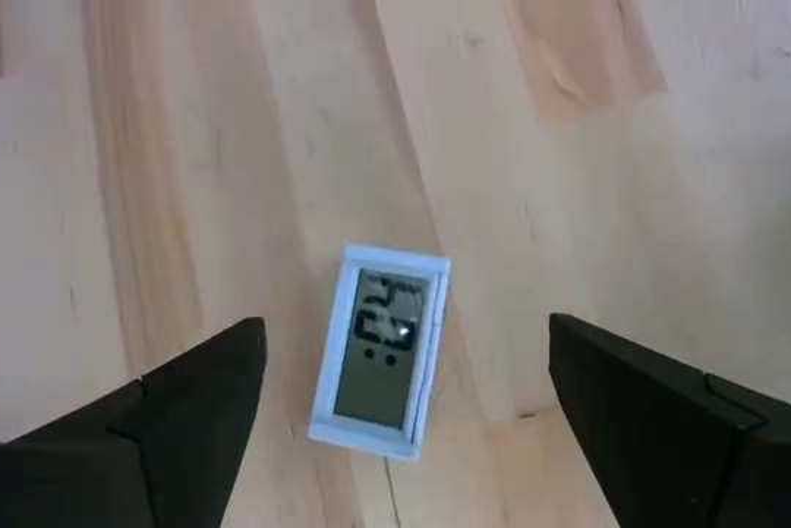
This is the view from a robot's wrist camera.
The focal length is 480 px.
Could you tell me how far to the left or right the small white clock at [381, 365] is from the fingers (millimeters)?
8 millimetres left.
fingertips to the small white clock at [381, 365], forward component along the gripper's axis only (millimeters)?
Roughly 30 millimetres.
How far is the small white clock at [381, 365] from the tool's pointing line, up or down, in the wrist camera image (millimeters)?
Estimate: 26 millimetres down.
